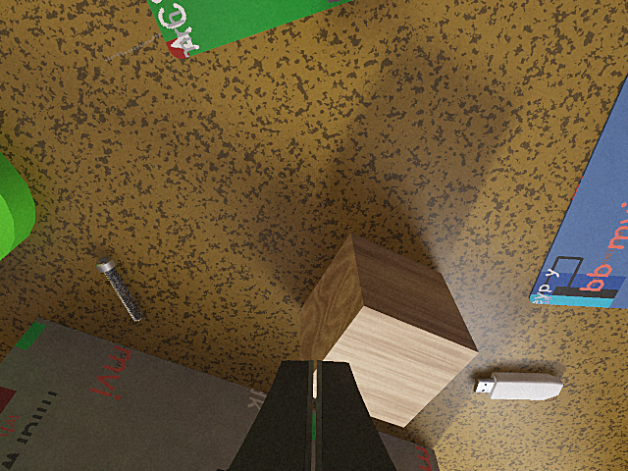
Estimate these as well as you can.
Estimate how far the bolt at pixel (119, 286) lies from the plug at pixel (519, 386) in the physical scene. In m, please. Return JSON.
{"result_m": 0.168}

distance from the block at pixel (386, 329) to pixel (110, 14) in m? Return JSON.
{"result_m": 0.112}

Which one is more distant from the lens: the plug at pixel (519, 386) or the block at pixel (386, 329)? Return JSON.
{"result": "plug"}

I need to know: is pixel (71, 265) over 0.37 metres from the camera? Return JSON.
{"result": false}

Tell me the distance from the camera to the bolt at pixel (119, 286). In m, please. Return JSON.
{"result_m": 0.148}

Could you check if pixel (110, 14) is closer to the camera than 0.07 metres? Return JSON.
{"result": false}

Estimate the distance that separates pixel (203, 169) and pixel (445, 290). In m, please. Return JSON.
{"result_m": 0.091}

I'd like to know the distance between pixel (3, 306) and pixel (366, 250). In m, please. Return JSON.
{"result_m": 0.141}

